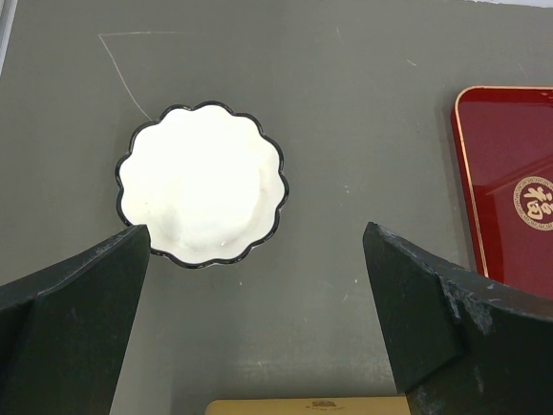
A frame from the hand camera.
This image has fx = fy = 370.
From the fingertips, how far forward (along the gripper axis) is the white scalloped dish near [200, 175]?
Around 14.2cm

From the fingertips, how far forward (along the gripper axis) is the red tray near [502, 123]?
Around 22.5cm

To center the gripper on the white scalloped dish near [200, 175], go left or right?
Left

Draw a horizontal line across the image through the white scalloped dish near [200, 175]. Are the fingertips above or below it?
Below

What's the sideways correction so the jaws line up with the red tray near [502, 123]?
Right: 26.3cm

